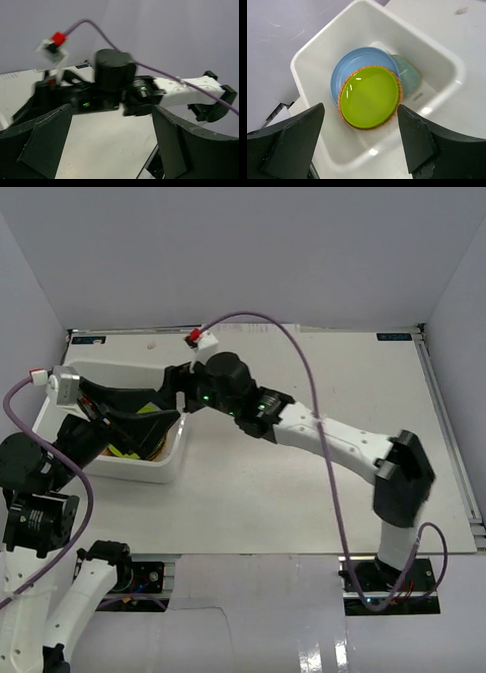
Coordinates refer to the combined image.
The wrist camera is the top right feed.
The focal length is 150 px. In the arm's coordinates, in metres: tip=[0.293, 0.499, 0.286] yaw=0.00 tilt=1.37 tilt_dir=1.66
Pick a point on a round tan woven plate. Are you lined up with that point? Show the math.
Round tan woven plate: at (400, 91)
Going straight down, the gripper lands at: (407, 140)
Error right in the picture ≈ 0.011 m, after correcting for the viewing angle (in raw pixels, the point is left of the landing spot)
Error up in the picture ≈ 0.096 m
Picture right, in the arm's axes = (cos(yaw), sin(yaw)) = (cos(0.00), sin(0.00)) = (1.000, 0.000)
Picture up, in the arm's axes = (-sin(yaw), cos(yaw)) = (0.000, 1.000)
Move = error right · picture right + error up · picture up = 0.011 · (1.000, 0.000) + 0.096 · (0.000, 1.000) = (0.011, 0.096) m
New position = tip + move = (0.293, 0.499) + (0.011, 0.096) = (0.304, 0.595) m
Distance to move = √(0.011² + 0.096²) = 0.097 m
Lined up (within 0.02 m)? 0.097 ≥ 0.02, so no
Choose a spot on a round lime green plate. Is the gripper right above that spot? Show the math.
Round lime green plate: at (370, 96)
Going straight down, the gripper lands at: (407, 140)
Error right in the picture ≈ -0.062 m
Error up in the picture ≈ 0.096 m
Picture right, in the arm's axes = (cos(yaw), sin(yaw)) = (cos(0.00), sin(0.00)) = (1.000, 0.000)
Picture up, in the arm's axes = (-sin(yaw), cos(yaw)) = (0.000, 1.000)
Move = error right · picture right + error up · picture up = -0.062 · (1.000, 0.000) + 0.096 · (0.000, 1.000) = (-0.062, 0.096) m
New position = tip + move = (0.293, 0.499) + (-0.062, 0.096) = (0.231, 0.595) m
Distance to move = √((-0.062)² + 0.096²) = 0.114 m
Lined up (within 0.02 m)? 0.114 ≥ 0.02, so no
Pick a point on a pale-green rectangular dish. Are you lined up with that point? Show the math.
Pale-green rectangular dish: at (409, 74)
Going straight down, the gripper lands at: (407, 140)
Error right in the picture ≈ 0.033 m
Error up in the picture ≈ 0.152 m
Picture right, in the arm's axes = (cos(yaw), sin(yaw)) = (cos(0.00), sin(0.00)) = (1.000, 0.000)
Picture up, in the arm's axes = (-sin(yaw), cos(yaw)) = (0.000, 1.000)
Move = error right · picture right + error up · picture up = 0.033 · (1.000, 0.000) + 0.152 · (0.000, 1.000) = (0.033, 0.152) m
New position = tip + move = (0.293, 0.499) + (0.033, 0.152) = (0.326, 0.651) m
Distance to move = √(0.033² + 0.152²) = 0.156 m
Lined up (within 0.02 m)? 0.156 ≥ 0.02, so no
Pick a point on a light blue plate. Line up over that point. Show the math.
Light blue plate: at (355, 59)
Going straight down, the gripper lands at: (407, 140)
Error right in the picture ≈ -0.103 m
Error up in the picture ≈ 0.214 m
Picture right, in the arm's axes = (cos(yaw), sin(yaw)) = (cos(0.00), sin(0.00)) = (1.000, 0.000)
Picture up, in the arm's axes = (-sin(yaw), cos(yaw)) = (0.000, 1.000)
Move = error right · picture right + error up · picture up = -0.103 · (1.000, 0.000) + 0.214 · (0.000, 1.000) = (-0.103, 0.214) m
New position = tip + move = (0.293, 0.499) + (-0.103, 0.214) = (0.190, 0.713) m
Distance to move = √((-0.103)² + 0.214²) = 0.237 m
Already lined up (within 0.02 m)? 0.237 ≥ 0.02, so no
